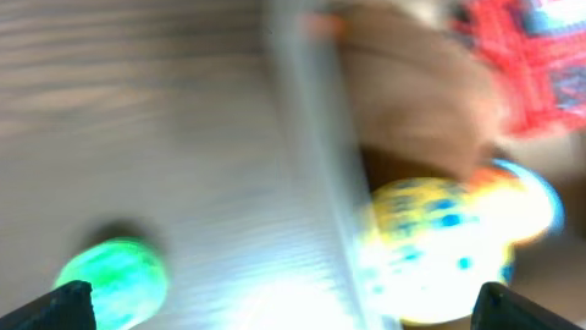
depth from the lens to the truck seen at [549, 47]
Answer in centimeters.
The camera is 21.0 cm from the truck seen at [549, 47].
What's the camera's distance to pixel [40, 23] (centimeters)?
I'd say 24.2 cm.
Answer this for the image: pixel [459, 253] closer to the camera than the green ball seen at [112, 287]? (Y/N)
Y
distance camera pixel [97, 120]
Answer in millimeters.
Pixel [97, 120] sits about 246 mm away.
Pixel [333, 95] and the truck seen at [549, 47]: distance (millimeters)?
It comes to 118 mm.
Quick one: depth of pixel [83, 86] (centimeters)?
That's 24.5 cm.
